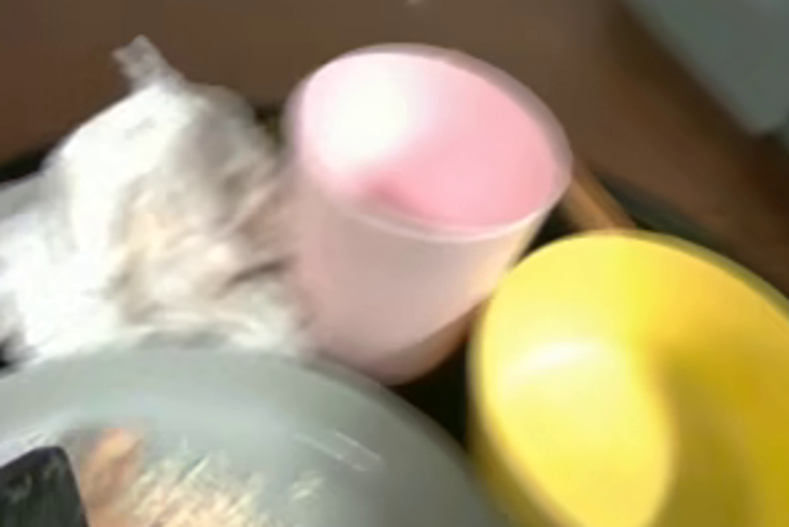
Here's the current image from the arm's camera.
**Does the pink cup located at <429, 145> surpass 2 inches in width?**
Yes.

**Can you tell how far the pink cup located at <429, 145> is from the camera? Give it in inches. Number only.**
11.2

